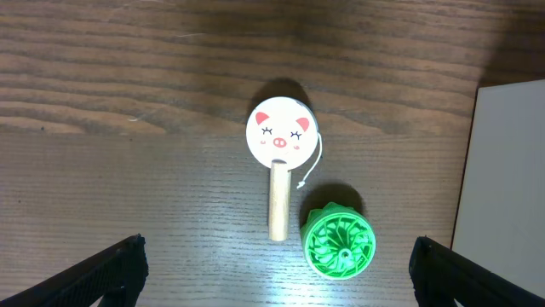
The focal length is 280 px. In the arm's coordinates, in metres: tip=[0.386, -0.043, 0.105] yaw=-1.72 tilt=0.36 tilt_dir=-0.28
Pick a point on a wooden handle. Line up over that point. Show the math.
Wooden handle: pixel (281, 174)
Spot straight below the gripper: (266, 182)
Gap right in the picture ≈ 0.010 m
Gap up in the picture ≈ 0.011 m
Picture right, in the arm's axes = (cos(yaw), sin(yaw)) = (cos(-1.72), sin(-1.72)) = (-0.149, -0.989)
Picture up, in the arm's axes = (-sin(yaw), cos(yaw)) = (0.989, -0.149)
Move = gap right * picture right + gap up * picture up = 0.010 * (-0.149, -0.989) + 0.011 * (0.989, -0.149) = (0.009, -0.012) m
Goal = tip + move = (0.386, -0.043) + (0.009, -0.012) = (0.395, -0.055) m
Distance to move = sqrt(0.009^2 + (-0.012)^2) = 0.015 m
Lined up before moving (within 0.02 m)? 0.015 < 0.02, so yes
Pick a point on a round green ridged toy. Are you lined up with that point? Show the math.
Round green ridged toy: pixel (337, 234)
Spot straight below the gripper: (266, 182)
Gap right in the picture ≈ 0.049 m
Gap up in the picture ≈ -0.031 m
Picture right, in the arm's axes = (cos(yaw), sin(yaw)) = (cos(-1.72), sin(-1.72)) = (-0.149, -0.989)
Picture up, in the arm's axes = (-sin(yaw), cos(yaw)) = (0.989, -0.149)
Move = gap right * picture right + gap up * picture up = 0.049 * (-0.149, -0.989) + (-0.031) * (0.989, -0.149) = (-0.038, -0.044) m
Goal = tip + move = (0.386, -0.043) + (-0.038, -0.044) = (0.348, -0.087) m
Distance to move = sqrt((-0.038)^2 + (-0.044)^2) = 0.058 m
Lined up (within 0.02 m)? 0.058 >= 0.02, so no
